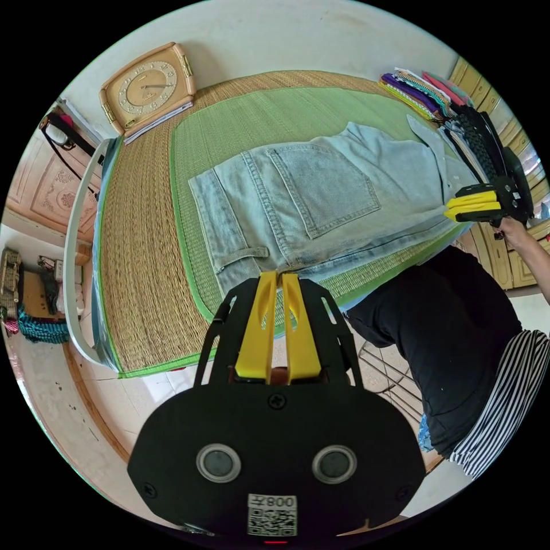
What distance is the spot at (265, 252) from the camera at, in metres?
0.30 metres

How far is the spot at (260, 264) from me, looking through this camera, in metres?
0.29 metres

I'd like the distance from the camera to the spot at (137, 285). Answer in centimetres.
30 centimetres

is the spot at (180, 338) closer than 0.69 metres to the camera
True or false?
true

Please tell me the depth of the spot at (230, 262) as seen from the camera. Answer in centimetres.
29 centimetres

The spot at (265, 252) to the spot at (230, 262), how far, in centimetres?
7 centimetres

